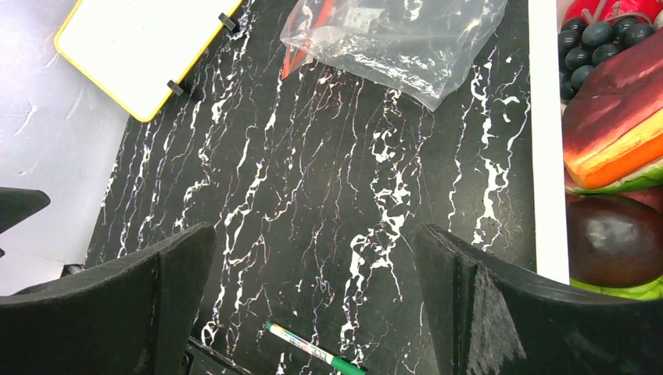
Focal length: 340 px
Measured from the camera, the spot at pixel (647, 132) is 198 mm away.
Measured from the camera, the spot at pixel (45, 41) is 585 mm away.
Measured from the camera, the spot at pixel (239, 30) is 587 mm away.
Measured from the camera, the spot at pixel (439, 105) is 384 mm away.
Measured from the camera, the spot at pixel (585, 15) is 267 mm away.
